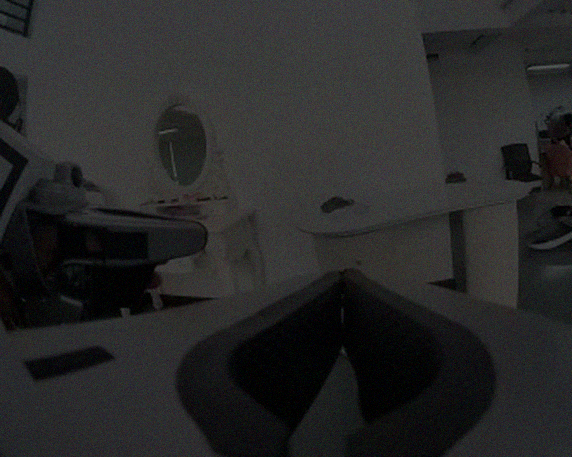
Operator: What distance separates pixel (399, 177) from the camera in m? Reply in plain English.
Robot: Pixel (399, 177) sits about 1.76m away.
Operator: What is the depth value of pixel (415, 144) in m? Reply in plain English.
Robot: It's roughly 1.65m from the lens.
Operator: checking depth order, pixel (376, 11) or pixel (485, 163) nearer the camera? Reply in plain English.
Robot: Pixel (376, 11) is nearer.
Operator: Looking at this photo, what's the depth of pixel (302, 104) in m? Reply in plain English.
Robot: Maybe 1.79m.
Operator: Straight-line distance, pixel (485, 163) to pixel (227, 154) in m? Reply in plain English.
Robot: It comes to 5.21m.
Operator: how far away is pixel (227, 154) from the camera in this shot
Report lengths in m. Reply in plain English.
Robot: 2.09m.
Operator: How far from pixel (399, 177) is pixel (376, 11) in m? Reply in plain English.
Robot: ~1.30m
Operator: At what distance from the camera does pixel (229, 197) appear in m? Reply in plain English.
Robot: That's 2.12m.
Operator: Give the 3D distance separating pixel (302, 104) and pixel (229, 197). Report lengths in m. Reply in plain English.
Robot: The distance is about 0.94m.
